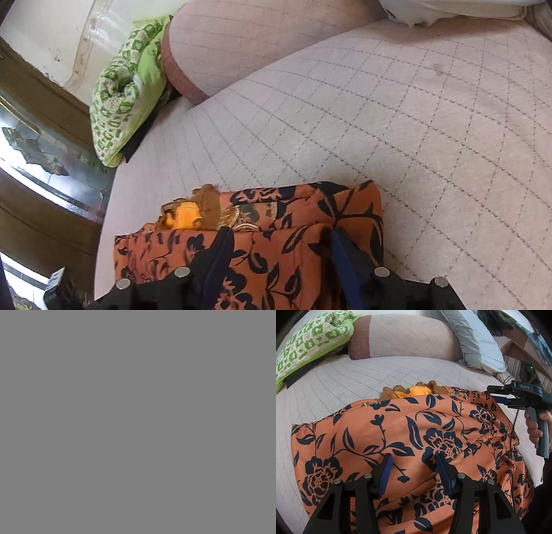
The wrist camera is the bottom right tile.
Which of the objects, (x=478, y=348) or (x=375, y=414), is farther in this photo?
(x=478, y=348)

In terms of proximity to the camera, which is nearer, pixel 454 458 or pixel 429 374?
pixel 454 458

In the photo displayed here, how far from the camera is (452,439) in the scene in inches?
5.87

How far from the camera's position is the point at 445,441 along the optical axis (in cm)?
14.4

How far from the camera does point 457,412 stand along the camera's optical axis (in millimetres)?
172

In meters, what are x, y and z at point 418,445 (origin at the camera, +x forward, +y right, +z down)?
(0.131, 0.006, 0.021)

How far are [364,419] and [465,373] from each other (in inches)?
16.47

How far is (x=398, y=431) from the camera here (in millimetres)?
136

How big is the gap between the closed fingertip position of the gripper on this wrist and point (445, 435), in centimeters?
5.6

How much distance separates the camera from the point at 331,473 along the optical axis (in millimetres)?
93

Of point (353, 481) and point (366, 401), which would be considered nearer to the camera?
point (353, 481)

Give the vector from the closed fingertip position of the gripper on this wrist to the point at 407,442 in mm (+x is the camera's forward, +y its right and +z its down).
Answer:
(0, -7, -17)

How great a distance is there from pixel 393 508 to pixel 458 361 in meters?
0.600

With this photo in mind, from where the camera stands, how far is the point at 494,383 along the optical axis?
37.6 cm

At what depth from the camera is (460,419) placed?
16.4 cm

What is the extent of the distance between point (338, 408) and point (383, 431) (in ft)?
0.421

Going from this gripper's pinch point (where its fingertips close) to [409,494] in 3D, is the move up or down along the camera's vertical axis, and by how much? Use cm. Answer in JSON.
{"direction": "down", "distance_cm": 3.8}

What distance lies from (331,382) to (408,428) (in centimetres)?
27.4

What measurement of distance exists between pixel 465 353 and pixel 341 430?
0.524 metres

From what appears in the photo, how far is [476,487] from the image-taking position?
6.4 cm

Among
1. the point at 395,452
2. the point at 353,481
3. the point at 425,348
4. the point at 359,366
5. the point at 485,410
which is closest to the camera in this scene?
the point at 353,481

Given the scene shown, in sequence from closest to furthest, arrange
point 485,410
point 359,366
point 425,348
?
point 485,410 < point 359,366 < point 425,348

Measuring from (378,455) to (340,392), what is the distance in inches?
7.69

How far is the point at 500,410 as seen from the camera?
0.186 m

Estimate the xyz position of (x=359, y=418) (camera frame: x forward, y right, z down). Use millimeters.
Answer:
(137, -77, -14)

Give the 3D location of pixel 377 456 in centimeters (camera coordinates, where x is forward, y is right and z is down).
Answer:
(11.7, -4.3, 3.3)

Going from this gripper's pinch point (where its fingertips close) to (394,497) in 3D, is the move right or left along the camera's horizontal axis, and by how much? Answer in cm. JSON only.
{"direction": "left", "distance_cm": 2.0}
